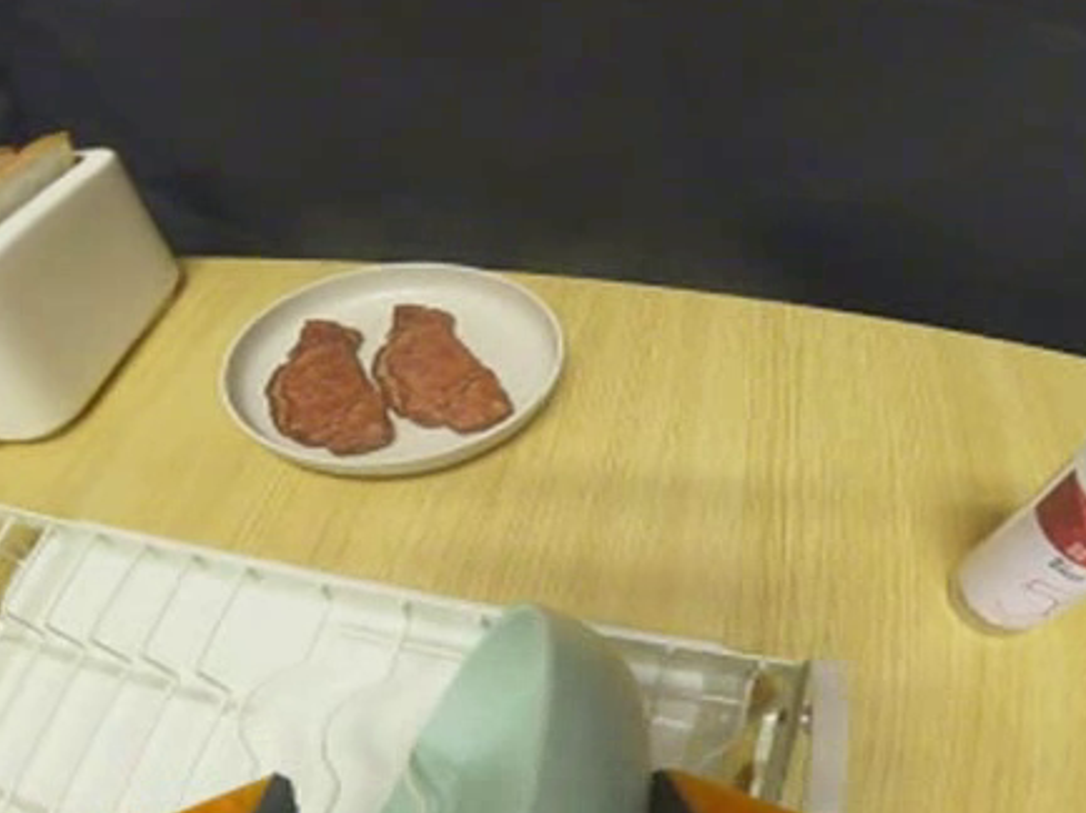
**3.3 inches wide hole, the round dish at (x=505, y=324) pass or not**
no

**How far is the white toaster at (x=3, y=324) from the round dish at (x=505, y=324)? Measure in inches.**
11.4 inches

